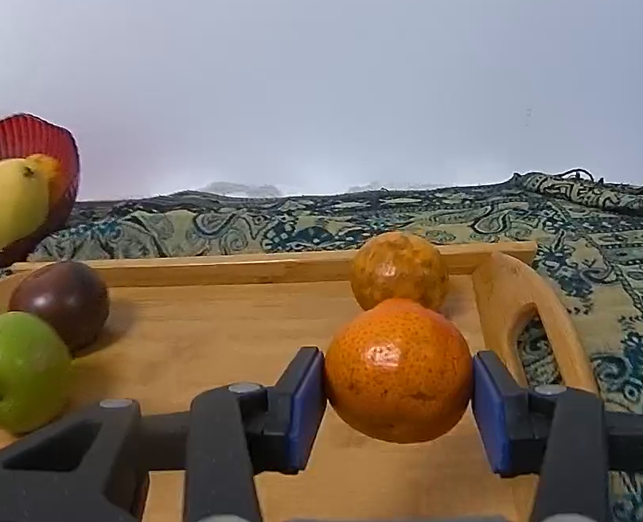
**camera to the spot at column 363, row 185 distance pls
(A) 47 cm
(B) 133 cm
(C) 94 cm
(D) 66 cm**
(D)

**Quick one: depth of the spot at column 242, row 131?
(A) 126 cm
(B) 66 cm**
(B)

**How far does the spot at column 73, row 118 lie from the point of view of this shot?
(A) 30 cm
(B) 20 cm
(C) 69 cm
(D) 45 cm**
(C)

